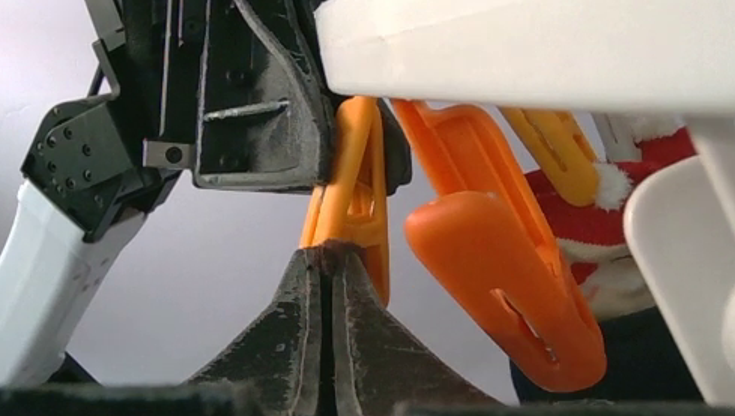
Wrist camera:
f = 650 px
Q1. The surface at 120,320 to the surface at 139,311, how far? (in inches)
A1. 1.0

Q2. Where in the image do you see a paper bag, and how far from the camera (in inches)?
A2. not in this picture

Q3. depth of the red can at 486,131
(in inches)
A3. not visible

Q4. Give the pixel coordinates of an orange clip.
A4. 356,182

